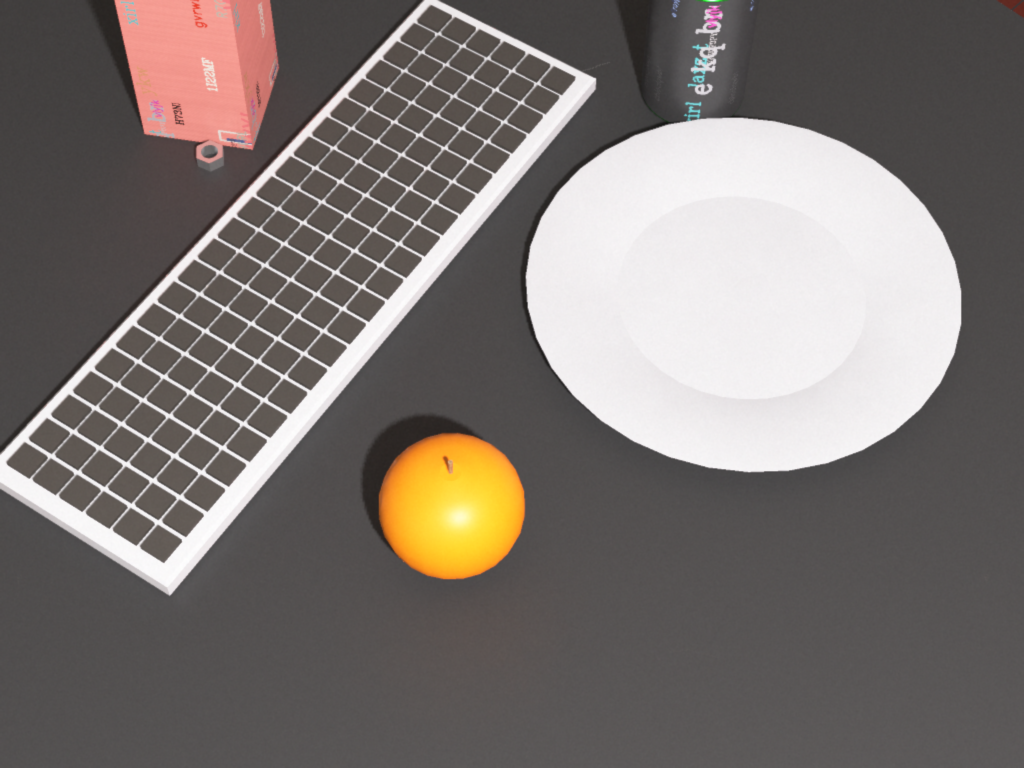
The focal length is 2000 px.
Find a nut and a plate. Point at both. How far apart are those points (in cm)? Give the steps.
Nut: pixel (207, 150), depth ≈ 124.7 cm
Plate: pixel (743, 294), depth ≈ 119.0 cm
Gap in the image plane ≈ 34.1 cm
Depth gap = 124.7 − 119.0 = 5.7 cm
Distance = √(gap in the image plane² + depth gap²) = √(34.1² + 5.7²) = 34.6 cm
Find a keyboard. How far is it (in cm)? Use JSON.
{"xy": [289, 293], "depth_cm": 117.2}
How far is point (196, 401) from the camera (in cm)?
113.1
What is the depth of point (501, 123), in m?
1.25
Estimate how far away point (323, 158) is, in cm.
123.1
